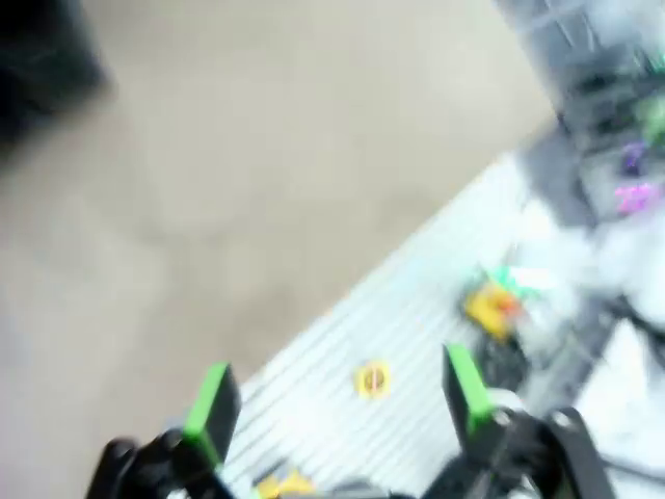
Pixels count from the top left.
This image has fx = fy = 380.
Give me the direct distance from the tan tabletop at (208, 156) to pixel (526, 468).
It comes to 40 cm.
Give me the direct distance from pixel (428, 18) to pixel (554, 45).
It comes to 241 cm.
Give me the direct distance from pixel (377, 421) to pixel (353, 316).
It comes to 20 cm.
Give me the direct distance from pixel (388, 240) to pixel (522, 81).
It comes to 44 cm.
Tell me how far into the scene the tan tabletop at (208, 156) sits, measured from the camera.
The tan tabletop at (208, 156) sits about 39 cm away.
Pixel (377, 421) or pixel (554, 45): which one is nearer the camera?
Pretty sure it's pixel (377, 421).
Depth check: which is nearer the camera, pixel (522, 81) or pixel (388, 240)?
pixel (388, 240)
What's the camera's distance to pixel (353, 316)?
The camera is 61 cm from pixel (353, 316).
